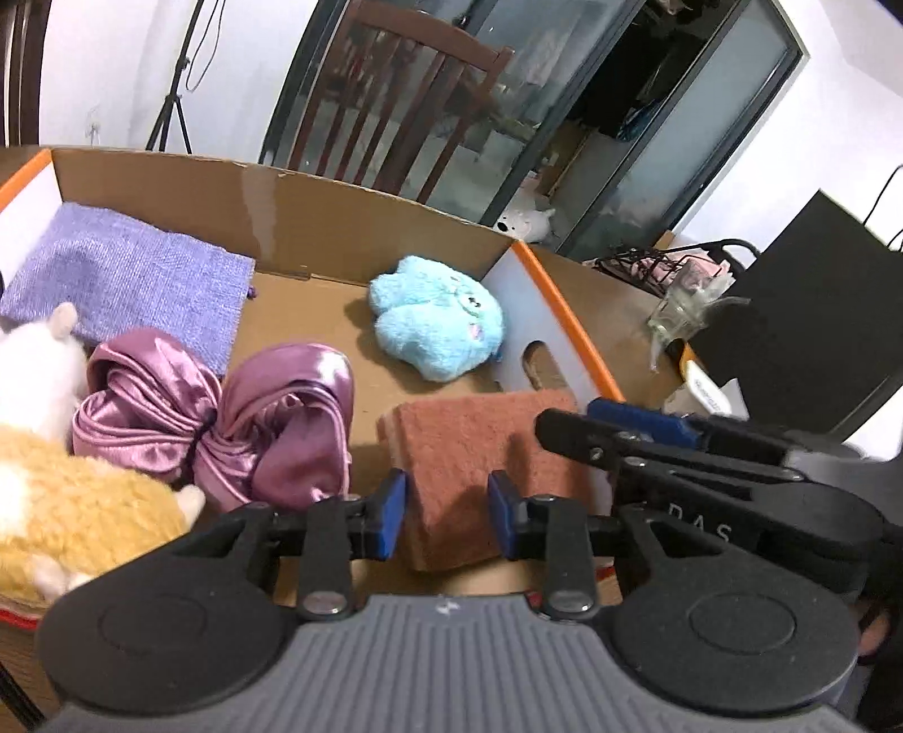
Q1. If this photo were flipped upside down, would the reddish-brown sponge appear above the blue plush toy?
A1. yes

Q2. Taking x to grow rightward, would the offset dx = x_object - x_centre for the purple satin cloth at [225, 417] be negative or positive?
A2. negative

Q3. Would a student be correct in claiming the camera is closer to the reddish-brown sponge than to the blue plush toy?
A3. yes

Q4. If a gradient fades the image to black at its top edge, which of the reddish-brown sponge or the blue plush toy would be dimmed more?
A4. the blue plush toy

